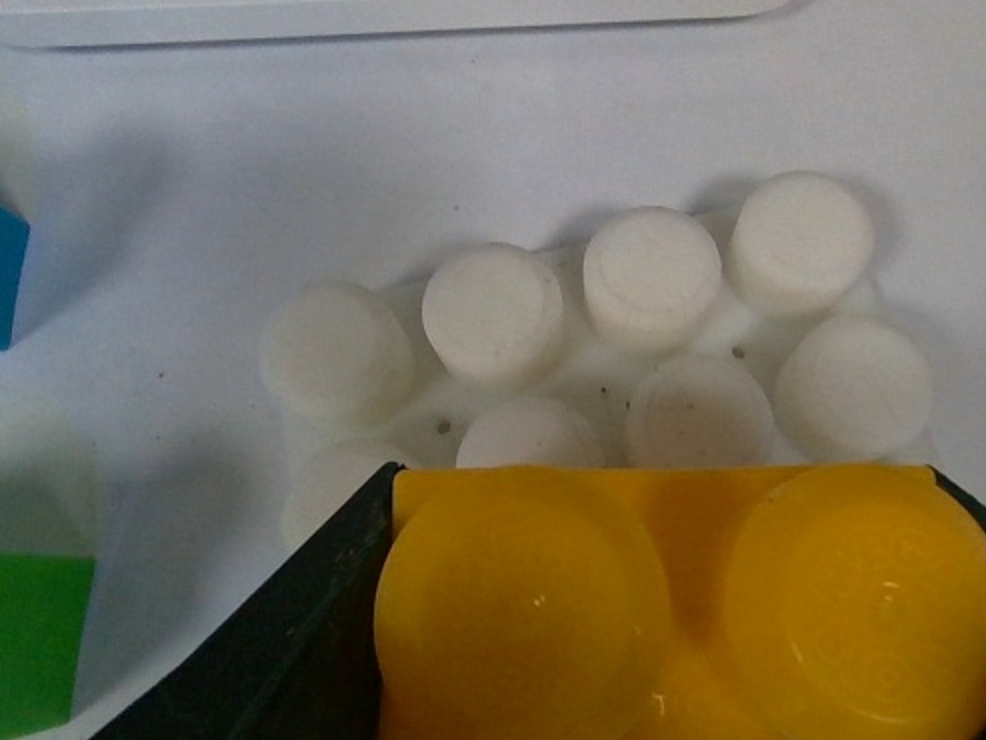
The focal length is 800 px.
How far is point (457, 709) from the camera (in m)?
0.07
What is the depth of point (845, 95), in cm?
19.3
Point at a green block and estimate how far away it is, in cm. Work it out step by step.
Location: (11, 607)
Edges: (18, 555), (18, 735)
Size in pixels = 735 − 555 = 180 px
True size ≈ 3.1 cm
Depth = focal length × true size / size in pixels = 800 × 3.1 / 180 = 13.8 cm
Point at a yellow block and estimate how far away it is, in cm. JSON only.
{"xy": [739, 613], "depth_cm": 7.2}
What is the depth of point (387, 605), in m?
0.07
